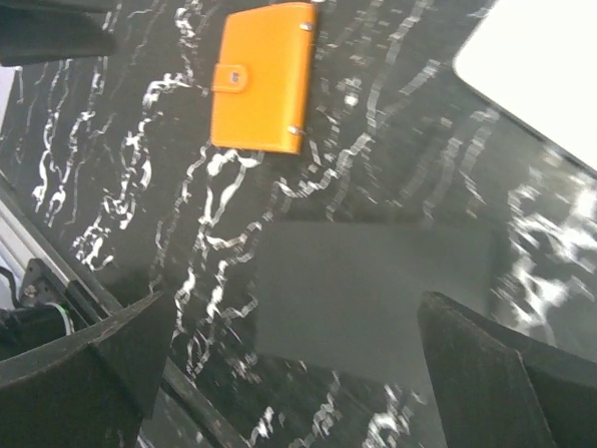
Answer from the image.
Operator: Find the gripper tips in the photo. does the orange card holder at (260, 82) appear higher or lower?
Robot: higher
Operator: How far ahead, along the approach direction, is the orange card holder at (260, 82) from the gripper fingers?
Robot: 21.9 cm
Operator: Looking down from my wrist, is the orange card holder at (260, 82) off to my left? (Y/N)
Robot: Y
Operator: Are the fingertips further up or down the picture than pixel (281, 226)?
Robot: down
